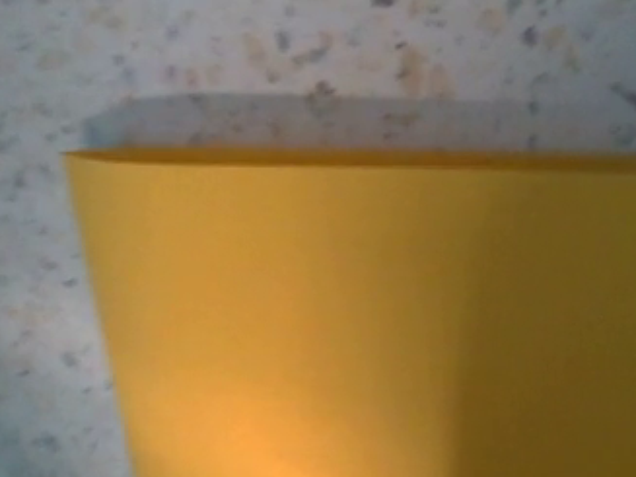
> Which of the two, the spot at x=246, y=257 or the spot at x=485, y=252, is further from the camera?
spot at x=246, y=257
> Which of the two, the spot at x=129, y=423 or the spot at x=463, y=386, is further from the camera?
spot at x=129, y=423
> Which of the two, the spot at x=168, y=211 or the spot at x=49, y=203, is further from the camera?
spot at x=49, y=203
